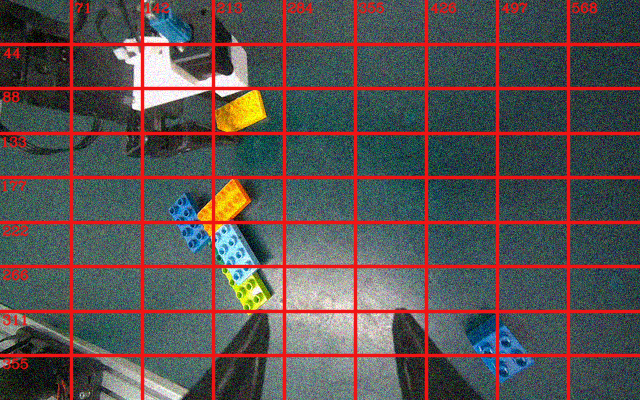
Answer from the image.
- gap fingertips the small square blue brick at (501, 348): 7.6 in
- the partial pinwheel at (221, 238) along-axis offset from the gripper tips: 6.2 in
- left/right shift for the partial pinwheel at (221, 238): left by 4.8 in
